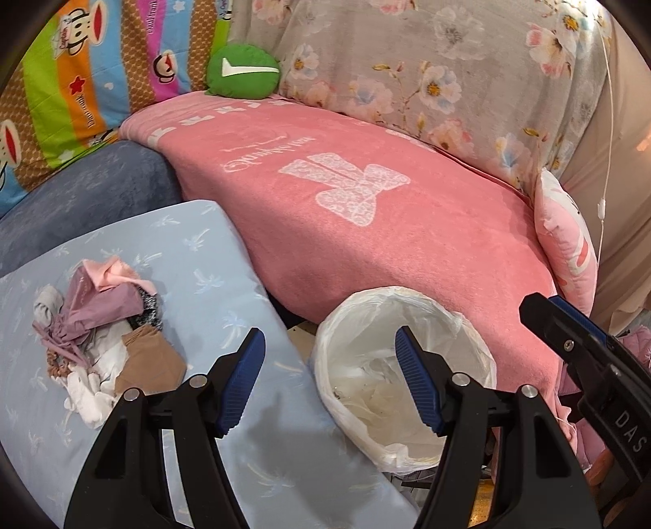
[request] How far away does the point at (x=128, y=352) sit from the point where this was shot?
[reply] About 19.5 centimetres.
[request] How far away does the point at (x=455, y=254) sit from the point where this was shot?
[reply] About 40.5 centimetres.
[request] How far away does the point at (x=395, y=358) sit from the point where this was shot?
[reply] About 44.9 centimetres.
[request] How far away does the point at (x=401, y=425) sit from the point where this was shot?
[reply] About 37.6 centimetres.
[request] How far away does the point at (x=286, y=409) sit from the point where this was shot?
[reply] About 22.9 centimetres.
[request] How far away does the point at (x=308, y=169) sit from the point where this was shot?
[reply] About 48.6 centimetres.
[request] Determine the distance from the point at (x=128, y=352) to the point at (x=395, y=358).
[reply] Around 43.8 centimetres.
[request] Distance from camera to the point at (x=282, y=352): does it exceed 50 centimetres? (Y/N)
[reply] N
